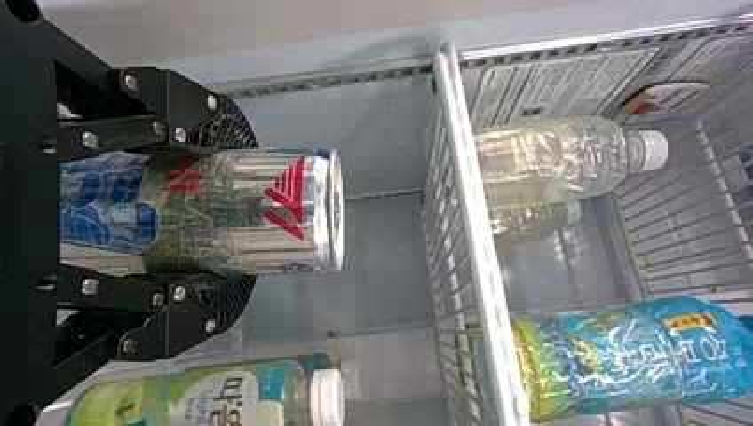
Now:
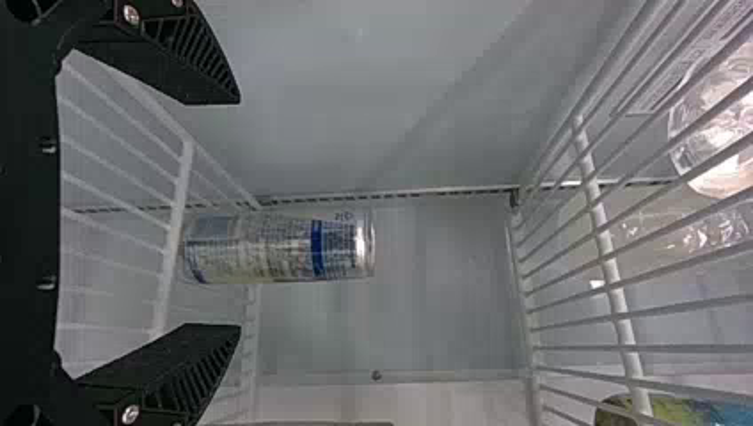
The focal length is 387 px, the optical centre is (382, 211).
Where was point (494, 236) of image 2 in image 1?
[412, 226]
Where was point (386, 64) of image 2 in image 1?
[299, 134]
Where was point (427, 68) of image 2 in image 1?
[325, 133]
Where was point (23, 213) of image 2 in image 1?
on the gripper
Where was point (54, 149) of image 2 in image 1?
on the gripper
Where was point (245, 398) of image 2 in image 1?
[237, 357]
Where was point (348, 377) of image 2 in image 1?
[311, 337]
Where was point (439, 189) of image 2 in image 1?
[366, 195]
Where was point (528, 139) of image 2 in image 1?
[413, 161]
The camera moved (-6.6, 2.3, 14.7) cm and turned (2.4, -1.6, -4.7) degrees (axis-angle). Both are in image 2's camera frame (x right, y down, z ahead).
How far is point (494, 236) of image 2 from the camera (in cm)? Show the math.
Match in image 1: (412, 226)
Lens distortion: small
Without the rotation = (412, 226) rotated by (-2.4, 1.6, 4.7) degrees = (421, 245)
Disparity in x = 421 − 494 = -73 px
Pixels from centre = 421 − 382 = 39 px
Depth = (focal length × move right − pixels from centre × move ahead) ÷ disparity = (387 × (-6.6) − 39 × 14.7) ÷ (-73) = (-2554.2 − 573.3) ÷ (-73) = -3127.5 ÷ (-73) = 42.8 cm
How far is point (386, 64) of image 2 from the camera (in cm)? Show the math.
Match in image 1: (299, 134)
Lens distortion: small
Without the rotation = (299, 134) rotated by (-2.4, 1.6, 4.7) degrees = (317, 145)
Disparity in y = 145 − 64 = 81 px
Pixels from centre = 145 − 211 = -66 px
Depth = (focal length × move down − pixels from centre × move ahead) ÷ disparity = (387 × 2.3 − (-66) × 14.7) ÷ 81 = (890.1 − (-970.2)) ÷ 81 = 1860.3 ÷ 81 = 23.0 cm
